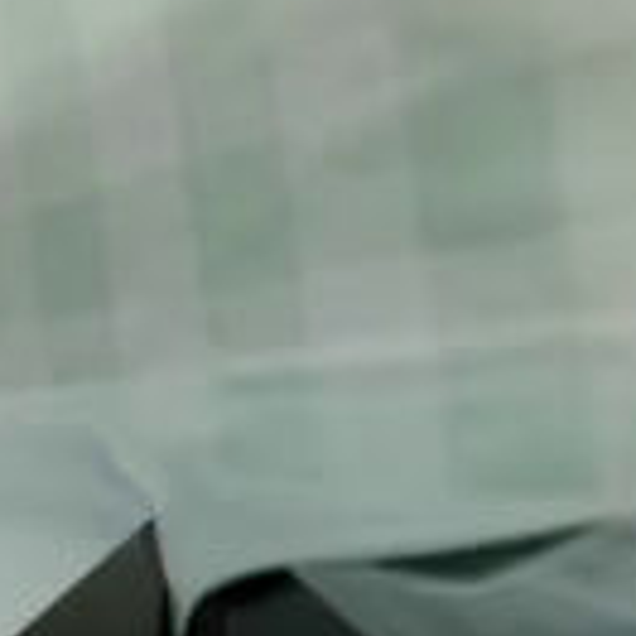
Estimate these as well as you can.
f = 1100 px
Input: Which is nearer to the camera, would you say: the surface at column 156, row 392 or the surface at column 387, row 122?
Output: surface at column 387, row 122
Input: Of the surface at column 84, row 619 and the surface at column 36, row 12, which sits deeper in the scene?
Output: surface at column 36, row 12
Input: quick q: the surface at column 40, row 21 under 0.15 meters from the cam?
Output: no
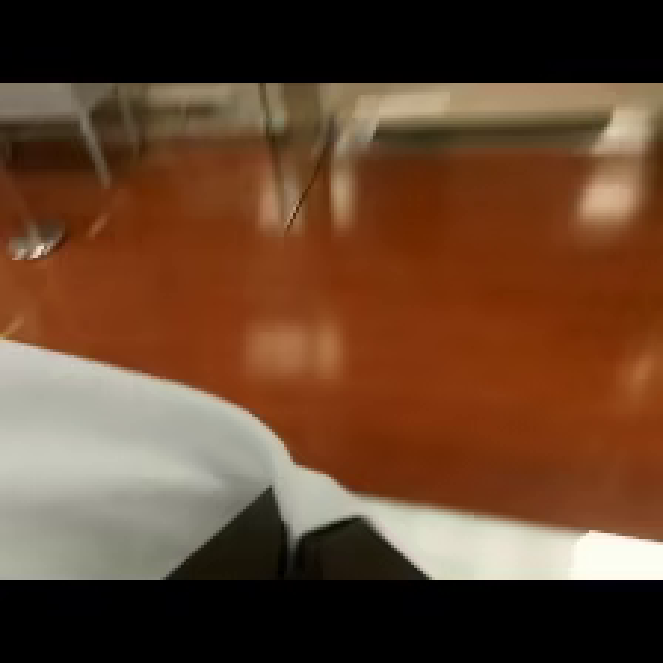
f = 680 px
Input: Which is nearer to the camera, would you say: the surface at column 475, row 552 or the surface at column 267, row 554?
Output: surface at column 267, row 554
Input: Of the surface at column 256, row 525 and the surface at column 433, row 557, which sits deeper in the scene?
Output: surface at column 433, row 557
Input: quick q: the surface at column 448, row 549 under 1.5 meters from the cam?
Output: yes
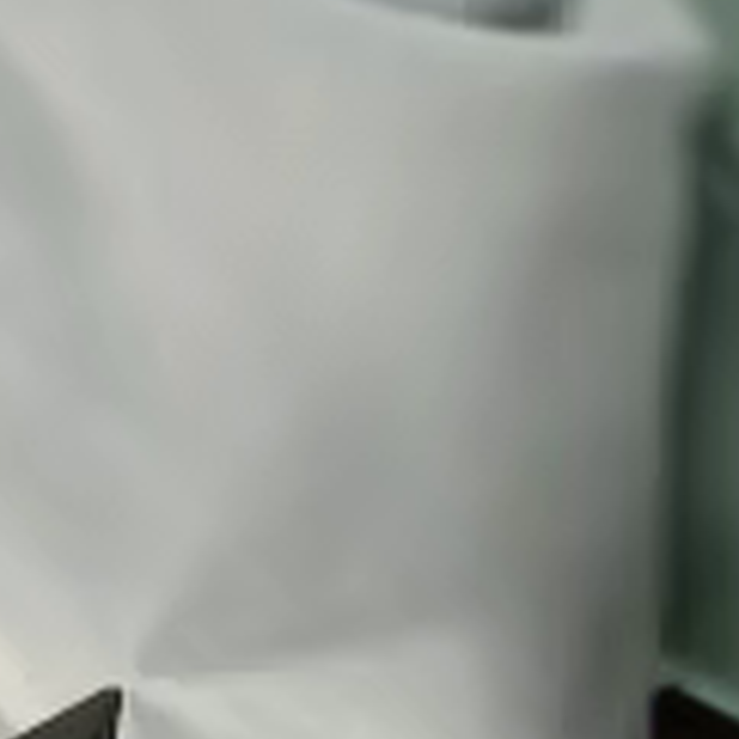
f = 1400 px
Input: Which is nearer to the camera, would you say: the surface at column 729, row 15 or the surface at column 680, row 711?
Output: surface at column 729, row 15
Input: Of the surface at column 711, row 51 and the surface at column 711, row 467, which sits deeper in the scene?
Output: surface at column 711, row 467
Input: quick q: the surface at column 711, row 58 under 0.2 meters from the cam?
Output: yes
